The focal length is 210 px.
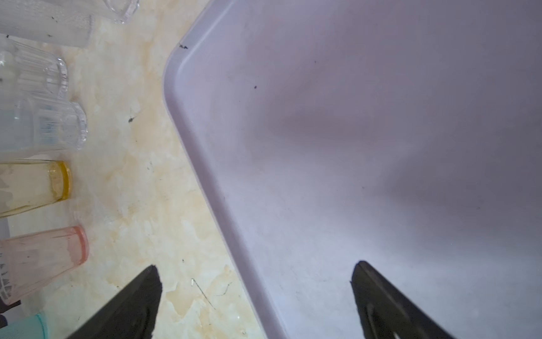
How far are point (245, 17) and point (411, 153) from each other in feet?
0.471

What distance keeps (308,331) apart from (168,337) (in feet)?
0.563

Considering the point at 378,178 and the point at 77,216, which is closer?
the point at 378,178

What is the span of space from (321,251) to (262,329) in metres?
0.077

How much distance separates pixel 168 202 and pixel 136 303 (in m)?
0.152

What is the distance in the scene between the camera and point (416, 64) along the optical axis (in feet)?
0.383

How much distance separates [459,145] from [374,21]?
3.07 inches

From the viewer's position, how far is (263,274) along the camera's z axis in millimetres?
174

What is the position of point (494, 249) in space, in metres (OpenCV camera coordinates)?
(0.109, 0.036, 0.115)

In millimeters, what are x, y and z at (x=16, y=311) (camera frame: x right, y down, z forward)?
(-616, 321, 490)

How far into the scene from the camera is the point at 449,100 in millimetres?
114

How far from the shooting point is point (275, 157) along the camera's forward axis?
0.517ft

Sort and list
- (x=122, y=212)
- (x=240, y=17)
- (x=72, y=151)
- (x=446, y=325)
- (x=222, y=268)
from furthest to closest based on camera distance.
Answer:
(x=72, y=151) → (x=122, y=212) → (x=222, y=268) → (x=240, y=17) → (x=446, y=325)

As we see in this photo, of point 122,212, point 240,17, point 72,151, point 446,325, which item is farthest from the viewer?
point 72,151

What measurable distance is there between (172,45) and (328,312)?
0.247 metres

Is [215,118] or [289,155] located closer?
[289,155]

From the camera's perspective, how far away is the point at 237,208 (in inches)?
6.97

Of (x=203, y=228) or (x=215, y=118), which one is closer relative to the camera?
(x=215, y=118)

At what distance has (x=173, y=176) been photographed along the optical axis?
0.208 m

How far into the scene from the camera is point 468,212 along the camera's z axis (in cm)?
11.7

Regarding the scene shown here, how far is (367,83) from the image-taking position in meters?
0.127

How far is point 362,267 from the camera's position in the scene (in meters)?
0.094

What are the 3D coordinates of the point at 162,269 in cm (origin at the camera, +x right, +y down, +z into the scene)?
(-11.9, 10.2, 23.1)
